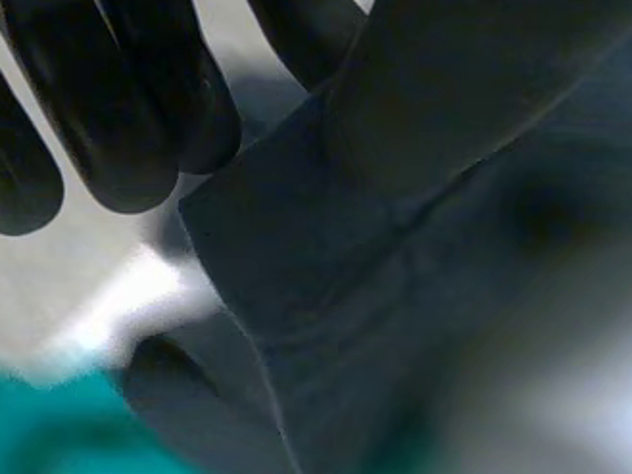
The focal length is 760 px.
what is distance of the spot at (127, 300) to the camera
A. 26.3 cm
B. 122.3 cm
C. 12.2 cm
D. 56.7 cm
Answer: D. 56.7 cm
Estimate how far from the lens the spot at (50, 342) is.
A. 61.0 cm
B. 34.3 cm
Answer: A. 61.0 cm
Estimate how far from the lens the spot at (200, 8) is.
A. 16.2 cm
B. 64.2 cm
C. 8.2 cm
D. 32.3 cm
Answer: B. 64.2 cm
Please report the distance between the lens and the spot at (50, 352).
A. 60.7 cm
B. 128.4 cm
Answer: A. 60.7 cm
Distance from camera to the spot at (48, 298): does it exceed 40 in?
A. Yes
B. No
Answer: B. No
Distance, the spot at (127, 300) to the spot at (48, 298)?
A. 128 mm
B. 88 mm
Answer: B. 88 mm
